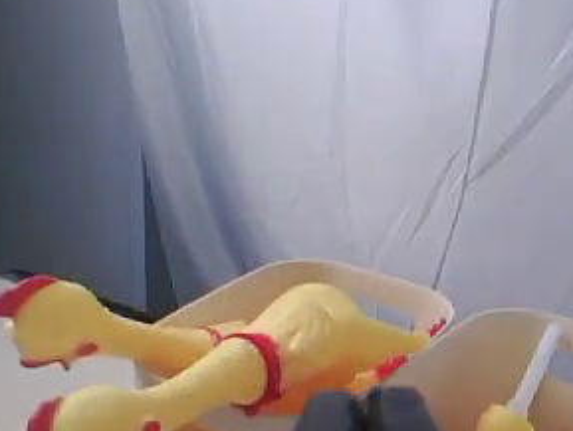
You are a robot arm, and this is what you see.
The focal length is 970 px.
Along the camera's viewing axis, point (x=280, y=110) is 1074mm out.
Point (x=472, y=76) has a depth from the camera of 901mm.
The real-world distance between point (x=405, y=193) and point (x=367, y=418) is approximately 898mm.
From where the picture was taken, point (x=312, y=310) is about 638mm away.
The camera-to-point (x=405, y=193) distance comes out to 996mm.
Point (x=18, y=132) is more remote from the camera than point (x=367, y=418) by 1512mm.
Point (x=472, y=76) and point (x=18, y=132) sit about 938mm from each other.
